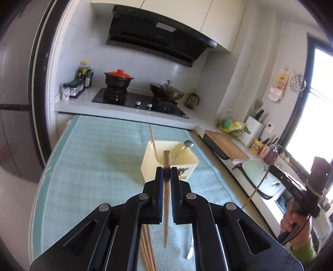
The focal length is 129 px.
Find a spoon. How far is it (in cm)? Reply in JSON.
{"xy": [183, 148], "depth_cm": 49.7}
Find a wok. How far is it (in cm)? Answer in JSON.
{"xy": [166, 91], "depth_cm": 93.6}
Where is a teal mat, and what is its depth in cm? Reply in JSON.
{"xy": [93, 158], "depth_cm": 43.6}
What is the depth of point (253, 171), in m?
0.60
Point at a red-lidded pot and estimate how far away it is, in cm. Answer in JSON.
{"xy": [118, 79], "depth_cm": 82.7}
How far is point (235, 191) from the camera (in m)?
0.53
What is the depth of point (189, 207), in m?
0.07
